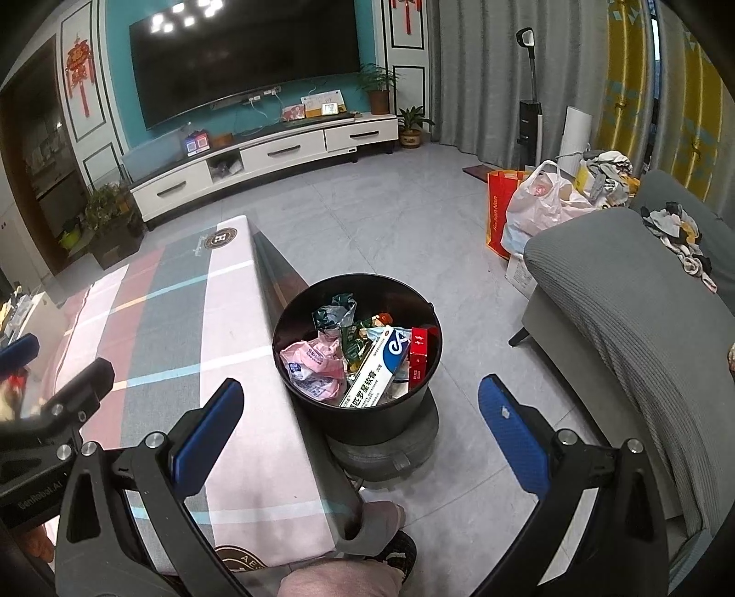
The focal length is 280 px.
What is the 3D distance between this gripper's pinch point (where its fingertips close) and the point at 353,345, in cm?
28.0

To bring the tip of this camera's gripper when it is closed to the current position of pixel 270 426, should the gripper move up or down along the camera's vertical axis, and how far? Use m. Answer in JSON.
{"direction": "down", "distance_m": 0.106}

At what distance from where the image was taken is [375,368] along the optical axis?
0.363 meters

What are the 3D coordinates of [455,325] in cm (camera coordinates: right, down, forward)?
(31.1, 8.5, 92.9)

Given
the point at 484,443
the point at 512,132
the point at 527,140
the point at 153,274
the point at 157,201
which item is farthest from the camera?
the point at 512,132

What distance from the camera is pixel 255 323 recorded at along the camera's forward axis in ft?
1.297

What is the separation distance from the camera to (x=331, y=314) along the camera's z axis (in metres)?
0.433

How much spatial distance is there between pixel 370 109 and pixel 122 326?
2628 millimetres

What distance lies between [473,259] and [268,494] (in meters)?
1.178

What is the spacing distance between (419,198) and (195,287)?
4.876 ft

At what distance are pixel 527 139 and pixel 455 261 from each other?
1.136 meters

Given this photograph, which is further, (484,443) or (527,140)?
(527,140)

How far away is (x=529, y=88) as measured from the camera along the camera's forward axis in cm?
149.8

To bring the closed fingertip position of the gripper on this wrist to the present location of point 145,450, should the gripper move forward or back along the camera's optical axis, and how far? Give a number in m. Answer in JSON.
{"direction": "back", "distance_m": 0.076}

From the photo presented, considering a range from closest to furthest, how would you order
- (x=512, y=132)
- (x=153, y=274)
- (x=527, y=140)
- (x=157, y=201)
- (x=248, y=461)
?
(x=248, y=461) < (x=153, y=274) < (x=527, y=140) < (x=157, y=201) < (x=512, y=132)

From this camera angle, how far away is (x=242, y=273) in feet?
1.576

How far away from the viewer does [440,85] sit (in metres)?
2.204

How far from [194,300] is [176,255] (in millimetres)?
208

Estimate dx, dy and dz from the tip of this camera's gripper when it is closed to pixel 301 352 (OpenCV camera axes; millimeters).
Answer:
(-80, 29, 216)

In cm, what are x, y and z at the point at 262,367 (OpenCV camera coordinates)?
(-13.1, 8.7, 34.2)

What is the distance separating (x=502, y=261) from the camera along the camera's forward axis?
1161mm

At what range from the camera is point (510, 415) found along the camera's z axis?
0.258 ft

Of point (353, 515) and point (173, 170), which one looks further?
point (173, 170)

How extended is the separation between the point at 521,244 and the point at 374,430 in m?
0.865

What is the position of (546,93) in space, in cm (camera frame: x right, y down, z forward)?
(138.2, -156.8, 136.5)

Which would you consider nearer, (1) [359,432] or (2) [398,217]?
(1) [359,432]

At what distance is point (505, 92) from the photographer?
1699mm
